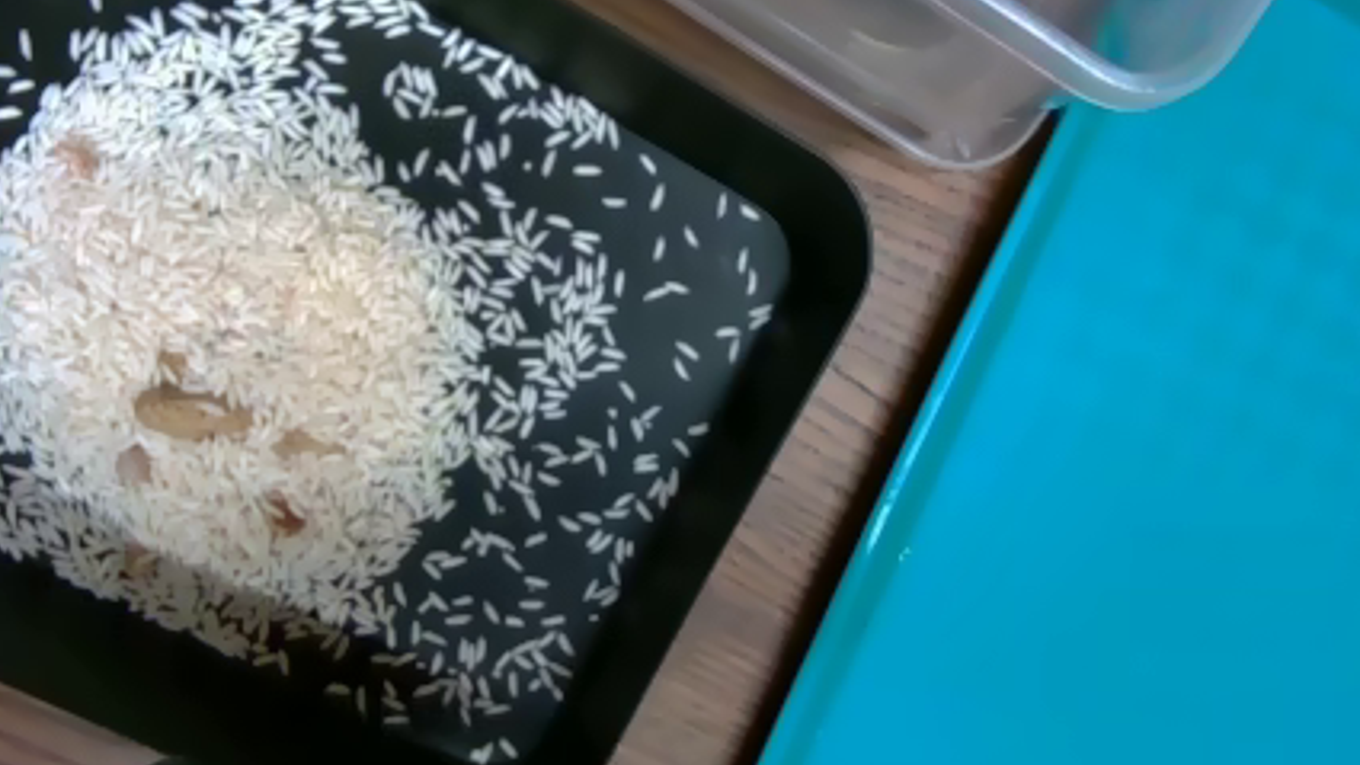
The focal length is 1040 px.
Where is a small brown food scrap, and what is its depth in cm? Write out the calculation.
Position in the image: (184, 414)
Edges: (135, 402), (244, 429)
Apparent span = √((244 − 135)² + (429 − 402)²) = 112 px
Physical span ≈ 2.6 cm
Distance = focal length × physical span / apparent span = 1040 × 2.6 / 112 = 24.1 cm
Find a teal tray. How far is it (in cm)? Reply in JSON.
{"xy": [1307, 532], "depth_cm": 30.1}
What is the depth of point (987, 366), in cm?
28.0
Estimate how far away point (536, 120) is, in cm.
25.7
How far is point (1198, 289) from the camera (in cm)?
28.7
